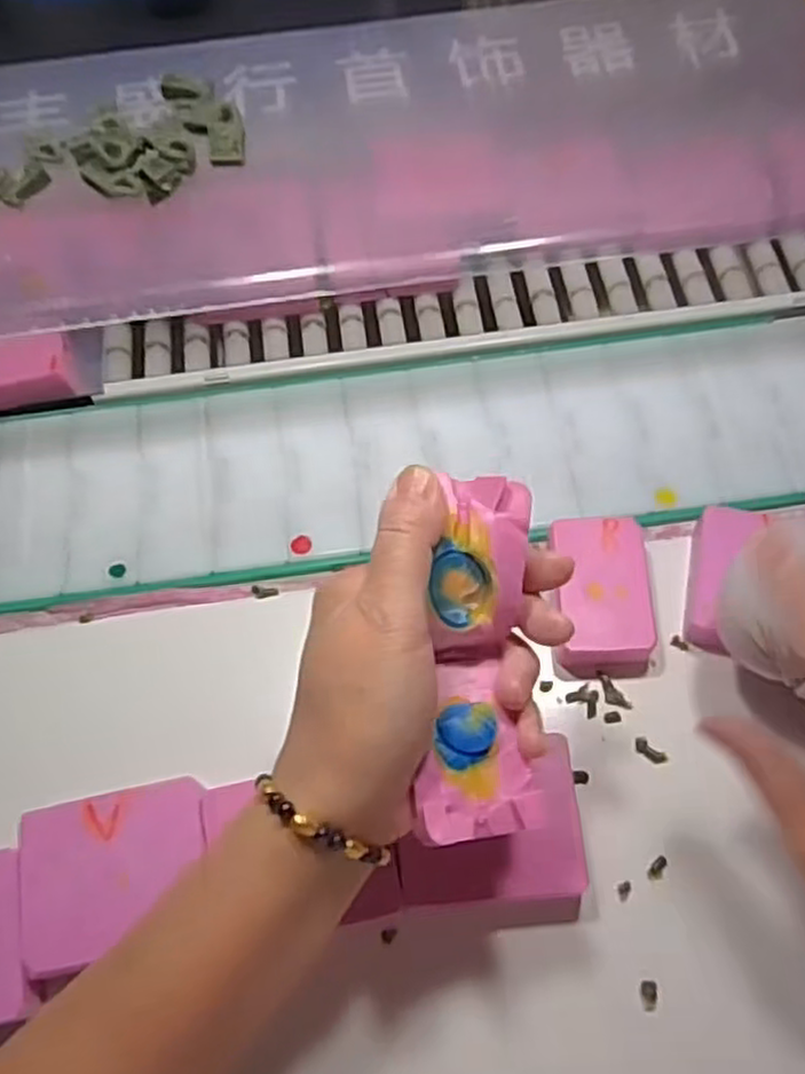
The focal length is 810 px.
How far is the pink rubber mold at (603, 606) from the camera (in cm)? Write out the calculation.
Edges: (600, 518), (609, 675)
Real size: about 7.6 cm
Size in the image = sqrt((609 - 600)^2 + (675 - 518)^2) = 157 px
Depth = focal length * real size / size in the image = 810 * 7.6 / 157 = 39.2 cm
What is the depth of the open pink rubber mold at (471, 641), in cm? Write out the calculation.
Edges: (478, 477), (478, 841)
Real size: about 13.0 cm
Size in the image = 841 - 477 = 364 px
Depth = focal length * real size / size in the image = 810 * 13.0 / 364 = 28.9 cm
